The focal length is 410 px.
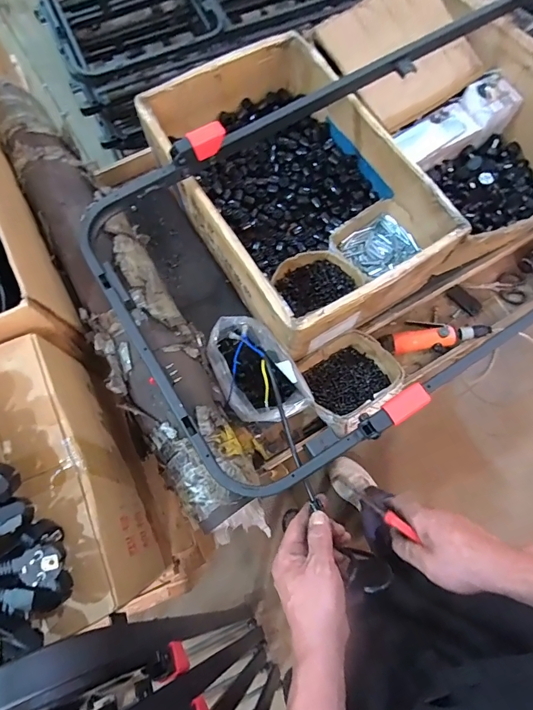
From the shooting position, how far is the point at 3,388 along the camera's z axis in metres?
0.488

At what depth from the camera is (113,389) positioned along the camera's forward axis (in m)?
0.546

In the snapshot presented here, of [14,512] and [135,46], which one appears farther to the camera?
[135,46]

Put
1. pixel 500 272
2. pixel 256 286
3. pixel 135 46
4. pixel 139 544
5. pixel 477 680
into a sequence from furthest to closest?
pixel 135 46
pixel 500 272
pixel 256 286
pixel 139 544
pixel 477 680

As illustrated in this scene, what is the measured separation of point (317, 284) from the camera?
2.427ft

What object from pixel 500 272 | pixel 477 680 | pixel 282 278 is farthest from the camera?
pixel 500 272

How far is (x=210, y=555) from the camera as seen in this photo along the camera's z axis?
4.263 feet

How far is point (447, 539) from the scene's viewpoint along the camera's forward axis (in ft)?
1.439

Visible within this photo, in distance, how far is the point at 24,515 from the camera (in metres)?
0.410

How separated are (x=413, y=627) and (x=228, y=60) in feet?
3.214

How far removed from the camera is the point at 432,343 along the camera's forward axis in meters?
0.755

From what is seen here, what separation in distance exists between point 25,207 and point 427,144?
939mm

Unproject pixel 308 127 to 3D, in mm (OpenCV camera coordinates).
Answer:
(86, -461, 827)

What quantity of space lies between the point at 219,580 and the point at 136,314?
1029 mm

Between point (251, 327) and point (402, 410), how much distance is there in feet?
0.969

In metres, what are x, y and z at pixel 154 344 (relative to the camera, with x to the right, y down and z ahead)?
(-0.159, -0.015, 0.578)

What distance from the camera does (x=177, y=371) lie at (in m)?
0.548

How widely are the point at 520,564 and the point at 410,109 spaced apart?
767 millimetres

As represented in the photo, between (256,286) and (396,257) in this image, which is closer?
(256,286)

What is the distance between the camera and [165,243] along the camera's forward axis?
0.853 meters

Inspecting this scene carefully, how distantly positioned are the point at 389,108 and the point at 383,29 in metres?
0.215

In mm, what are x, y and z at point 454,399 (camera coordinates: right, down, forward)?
(634, 150, 1374)

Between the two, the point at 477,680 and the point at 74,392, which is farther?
the point at 74,392
